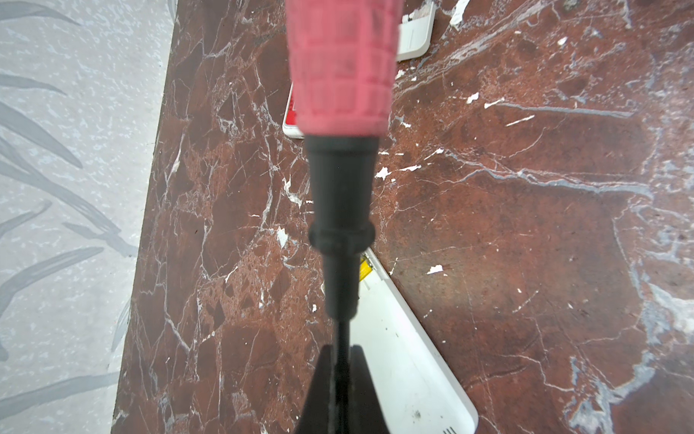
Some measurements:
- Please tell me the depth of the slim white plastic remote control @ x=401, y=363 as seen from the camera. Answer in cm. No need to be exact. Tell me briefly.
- Estimated at 17cm.
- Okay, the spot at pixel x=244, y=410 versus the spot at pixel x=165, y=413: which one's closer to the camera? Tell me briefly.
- Looks like the spot at pixel x=244, y=410.
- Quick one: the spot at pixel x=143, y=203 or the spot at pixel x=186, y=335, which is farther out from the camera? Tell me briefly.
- The spot at pixel x=143, y=203, it's more distant.
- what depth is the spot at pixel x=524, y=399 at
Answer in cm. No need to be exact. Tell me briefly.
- Maybe 15cm.
